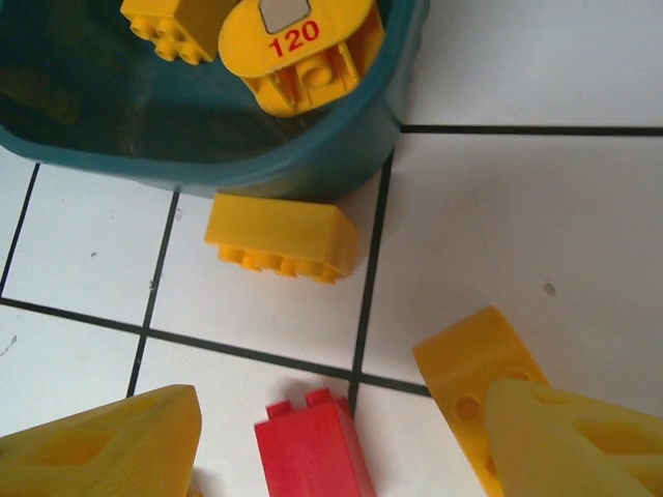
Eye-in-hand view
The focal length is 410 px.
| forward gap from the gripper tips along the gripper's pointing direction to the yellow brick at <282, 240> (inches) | 2.3 |
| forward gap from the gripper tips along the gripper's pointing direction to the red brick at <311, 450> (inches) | 1.0 |
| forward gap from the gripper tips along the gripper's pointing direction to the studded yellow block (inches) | 5.2 |
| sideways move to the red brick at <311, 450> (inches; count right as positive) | -0.3 |
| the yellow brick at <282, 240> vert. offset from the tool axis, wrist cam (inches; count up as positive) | +0.6 |
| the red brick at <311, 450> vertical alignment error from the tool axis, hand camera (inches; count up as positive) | -1.9 |
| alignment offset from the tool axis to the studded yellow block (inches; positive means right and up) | [-2.8, +3.3] |
